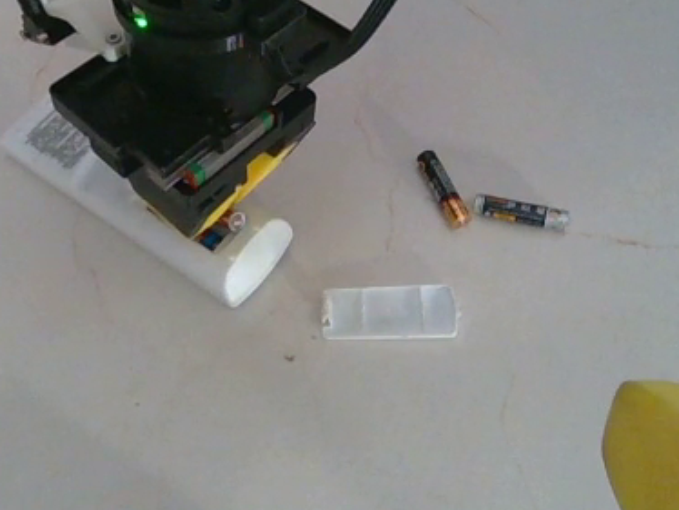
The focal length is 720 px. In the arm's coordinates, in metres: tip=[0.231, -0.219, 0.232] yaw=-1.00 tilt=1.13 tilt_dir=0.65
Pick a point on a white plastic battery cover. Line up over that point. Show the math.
White plastic battery cover: pixel (376, 311)
Where the gripper would land: below the picture
Error right in the picture ≈ 0.022 m
Error up in the picture ≈ 0.118 m
Picture right, in the arm's axes = (cos(yaw), sin(yaw)) = (cos(-1.00), sin(-1.00)) = (0.540, -0.841)
Picture up, in the arm's axes = (-sin(yaw), cos(yaw)) = (0.841, 0.540)
Move = error right × picture right + error up × picture up = 0.022 × (0.540, -0.841) + 0.118 × (0.841, 0.540) = (0.111, 0.045) m
Target = tip + move = (0.231, -0.219) + (0.111, 0.045) = (0.342, -0.174) m
Length of the move = √(0.111² + 0.045²) = 0.120 m
Lined up already (within 0.02 m)? 0.120 ≥ 0.02, so no
